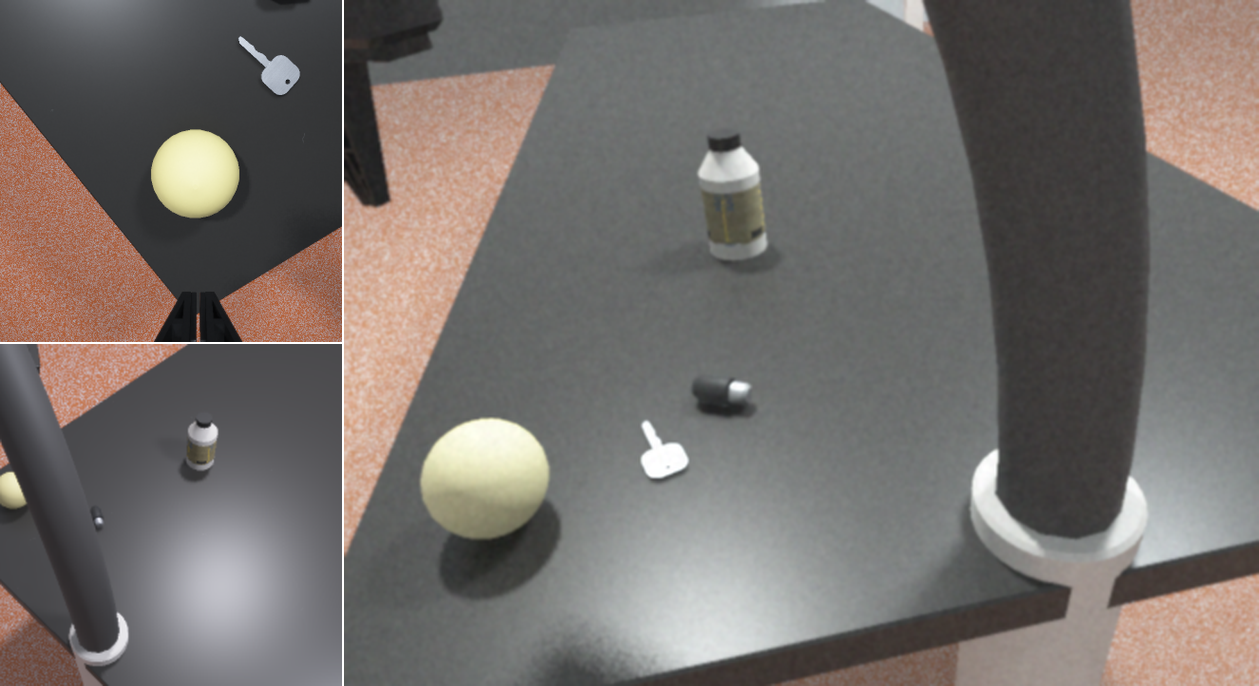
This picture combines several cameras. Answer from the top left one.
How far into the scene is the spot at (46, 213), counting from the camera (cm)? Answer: ~100.4 cm.
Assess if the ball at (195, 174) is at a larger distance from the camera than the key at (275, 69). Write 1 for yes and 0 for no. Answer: 0
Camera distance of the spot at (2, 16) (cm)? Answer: ~28.3 cm.
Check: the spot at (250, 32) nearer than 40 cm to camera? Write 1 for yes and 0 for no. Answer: 1
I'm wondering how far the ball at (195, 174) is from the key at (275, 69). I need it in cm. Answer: ~11.2 cm.
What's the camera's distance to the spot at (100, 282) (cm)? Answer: ~104.9 cm.
